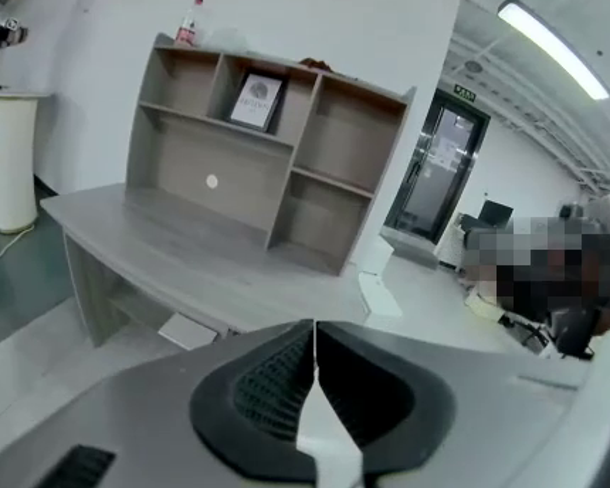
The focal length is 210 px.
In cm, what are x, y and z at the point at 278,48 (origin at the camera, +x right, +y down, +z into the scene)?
(-9.5, -65.9, 55.2)

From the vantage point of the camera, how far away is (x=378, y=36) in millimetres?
490

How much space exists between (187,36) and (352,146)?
2.437 feet

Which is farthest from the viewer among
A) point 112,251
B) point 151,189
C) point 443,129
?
point 443,129

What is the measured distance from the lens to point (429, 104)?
555 mm

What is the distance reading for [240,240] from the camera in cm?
68.8

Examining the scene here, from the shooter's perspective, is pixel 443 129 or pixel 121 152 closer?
pixel 121 152

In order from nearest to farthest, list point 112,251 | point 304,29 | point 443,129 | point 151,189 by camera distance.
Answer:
point 112,251
point 304,29
point 151,189
point 443,129

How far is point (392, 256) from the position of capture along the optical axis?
307.3 cm

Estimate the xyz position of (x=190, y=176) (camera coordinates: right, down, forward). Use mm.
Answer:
(-460, -261, 773)

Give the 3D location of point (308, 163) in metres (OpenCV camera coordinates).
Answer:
(0.012, -0.270, 0.687)

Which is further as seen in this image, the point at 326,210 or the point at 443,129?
the point at 443,129

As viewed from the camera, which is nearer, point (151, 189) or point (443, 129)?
point (151, 189)

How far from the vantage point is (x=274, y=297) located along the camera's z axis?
0.504 meters

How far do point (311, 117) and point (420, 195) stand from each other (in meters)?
3.141

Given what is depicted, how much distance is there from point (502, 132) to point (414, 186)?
5.755 ft

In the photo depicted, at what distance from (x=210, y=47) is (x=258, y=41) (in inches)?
6.94

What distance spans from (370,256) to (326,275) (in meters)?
1.173

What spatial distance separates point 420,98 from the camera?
21.73 inches

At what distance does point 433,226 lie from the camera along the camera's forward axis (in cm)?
323.0

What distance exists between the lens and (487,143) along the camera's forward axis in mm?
2475

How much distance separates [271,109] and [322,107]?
16.8 cm

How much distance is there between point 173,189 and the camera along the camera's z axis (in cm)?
80.8
